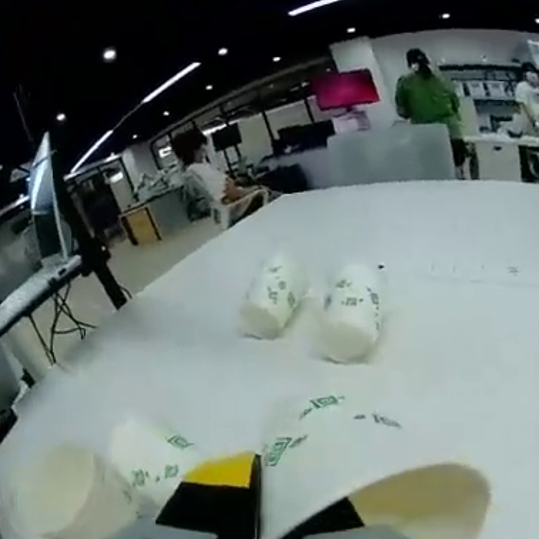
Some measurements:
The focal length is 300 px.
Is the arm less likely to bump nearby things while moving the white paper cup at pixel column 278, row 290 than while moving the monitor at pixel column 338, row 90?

Yes

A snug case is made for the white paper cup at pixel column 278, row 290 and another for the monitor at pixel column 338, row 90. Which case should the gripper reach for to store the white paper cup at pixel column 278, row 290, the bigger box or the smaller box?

The smaller box

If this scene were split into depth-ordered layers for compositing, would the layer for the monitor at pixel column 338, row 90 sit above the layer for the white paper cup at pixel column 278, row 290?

No

